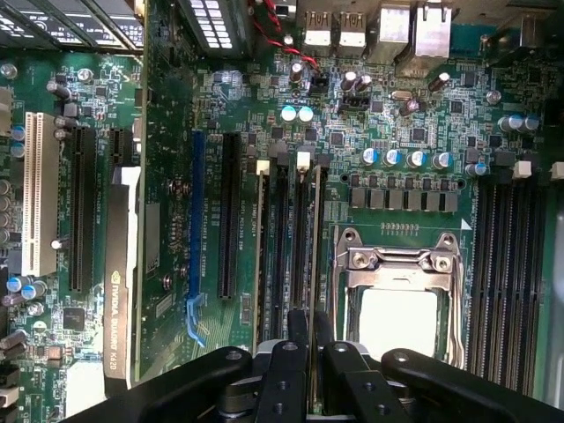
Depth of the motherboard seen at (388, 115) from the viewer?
approximately 0.194 meters
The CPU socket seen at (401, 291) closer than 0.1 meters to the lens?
nope
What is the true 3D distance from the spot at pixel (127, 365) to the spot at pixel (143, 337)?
approximately 0.011 meters
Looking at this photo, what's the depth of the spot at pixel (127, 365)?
approximately 0.126 meters
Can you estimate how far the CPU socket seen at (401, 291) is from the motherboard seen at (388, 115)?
approximately 0.099 meters
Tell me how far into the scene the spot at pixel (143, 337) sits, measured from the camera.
approximately 0.129 meters
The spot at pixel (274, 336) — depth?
approximately 0.194 meters
